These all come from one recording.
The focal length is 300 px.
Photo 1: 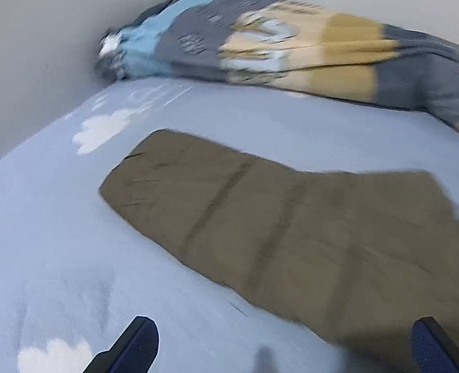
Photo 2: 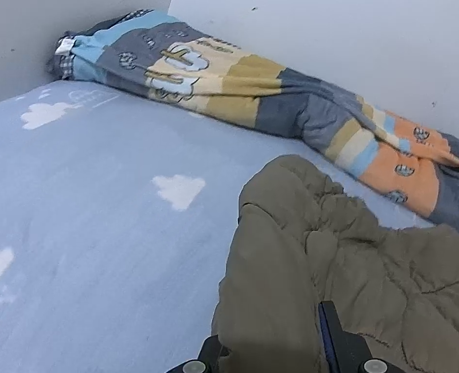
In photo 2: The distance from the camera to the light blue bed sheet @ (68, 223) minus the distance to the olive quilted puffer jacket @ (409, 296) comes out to 7.3 inches.
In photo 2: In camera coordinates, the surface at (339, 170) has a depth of 24.3 inches.
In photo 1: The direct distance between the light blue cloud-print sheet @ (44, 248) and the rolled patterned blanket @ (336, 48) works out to 20.6 inches.
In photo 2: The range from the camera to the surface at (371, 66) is 35.7 inches.
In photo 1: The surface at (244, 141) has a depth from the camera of 16.2 inches.
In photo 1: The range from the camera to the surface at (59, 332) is 8.8 inches.
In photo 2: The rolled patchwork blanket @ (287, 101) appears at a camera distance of 24.5 inches.
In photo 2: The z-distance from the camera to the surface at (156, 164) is 18.8 inches.
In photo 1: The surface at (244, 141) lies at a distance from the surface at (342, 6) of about 28.1 inches.
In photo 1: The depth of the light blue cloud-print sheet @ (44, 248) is 12.0 inches.
